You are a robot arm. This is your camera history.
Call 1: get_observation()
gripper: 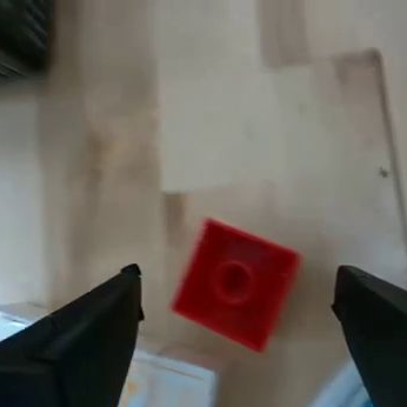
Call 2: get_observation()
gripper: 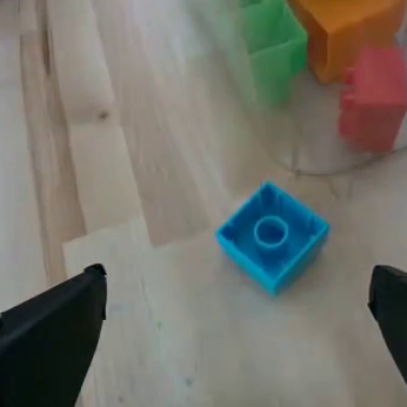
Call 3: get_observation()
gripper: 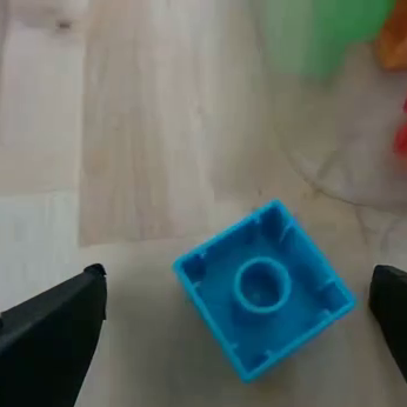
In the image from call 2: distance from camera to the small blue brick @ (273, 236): 16 cm
